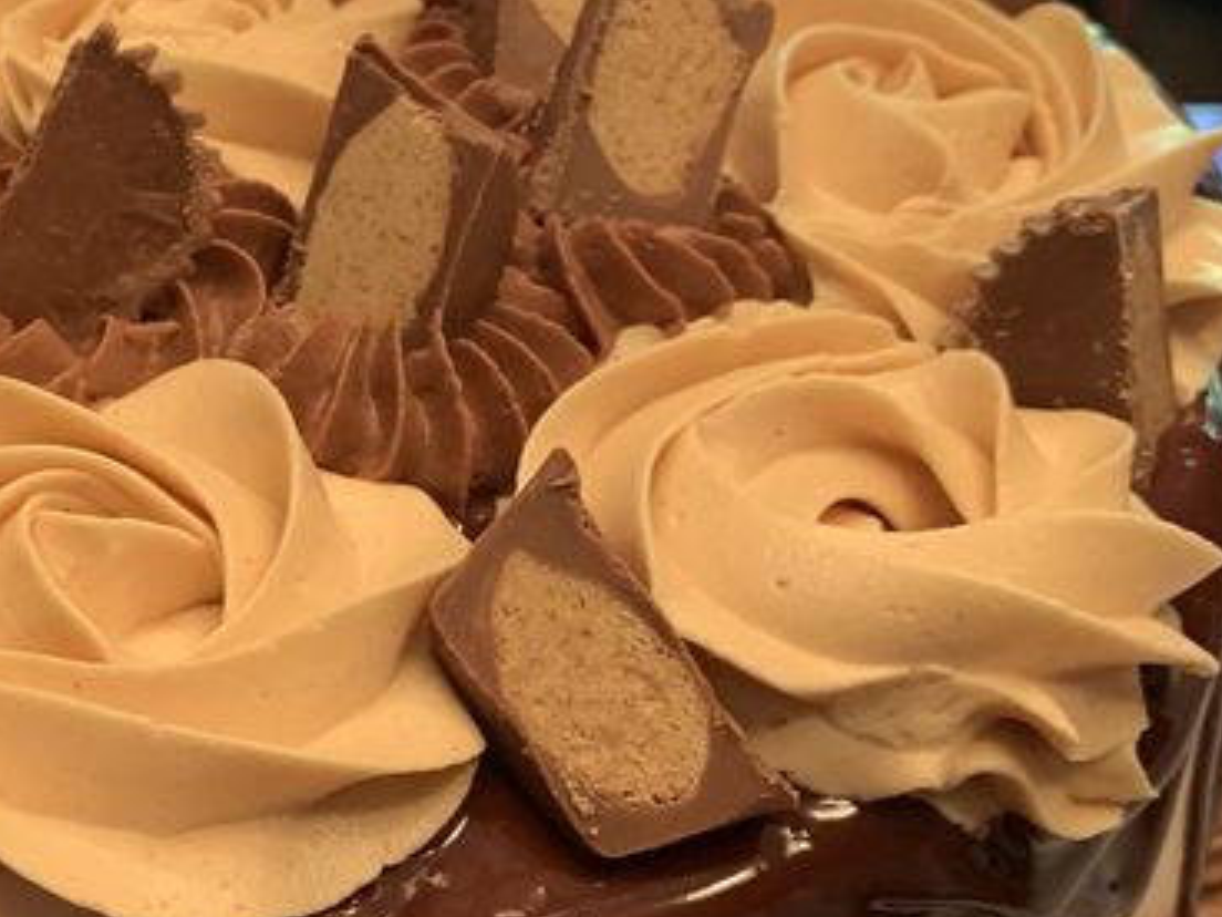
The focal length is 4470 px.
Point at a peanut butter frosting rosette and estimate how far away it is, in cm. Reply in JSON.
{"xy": [64, 669], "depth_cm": 41.6}
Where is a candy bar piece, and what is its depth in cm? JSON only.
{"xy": [589, 682], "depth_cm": 41.6}
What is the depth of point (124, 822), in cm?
41.2
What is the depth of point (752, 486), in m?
0.444
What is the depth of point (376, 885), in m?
0.413
